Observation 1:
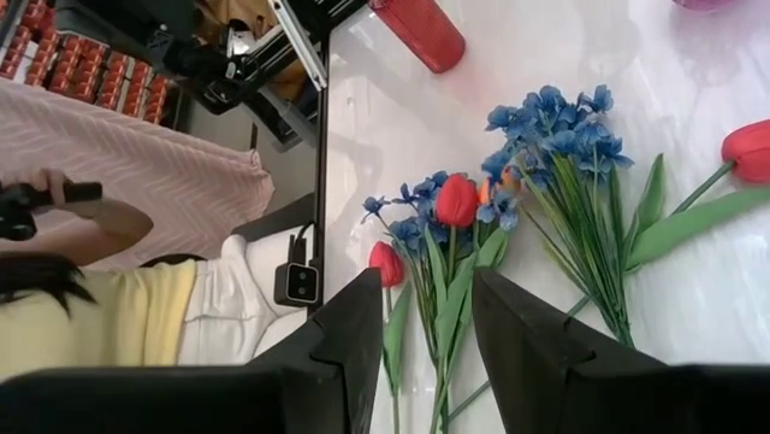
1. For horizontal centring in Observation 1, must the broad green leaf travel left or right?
left
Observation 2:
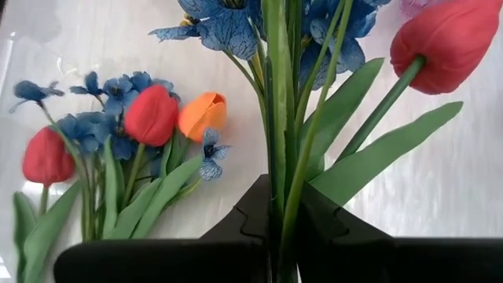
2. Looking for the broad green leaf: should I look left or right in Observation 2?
left
